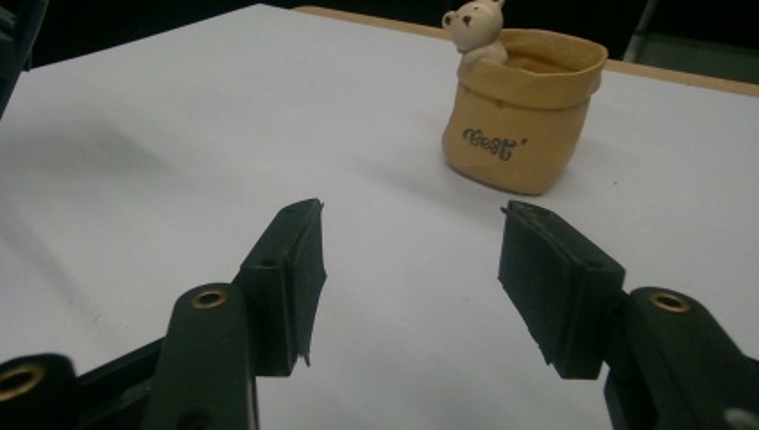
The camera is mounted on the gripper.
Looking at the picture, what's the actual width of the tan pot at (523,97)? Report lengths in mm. 73 millimetres.
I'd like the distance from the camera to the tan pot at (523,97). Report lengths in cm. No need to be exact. 20 centimetres.
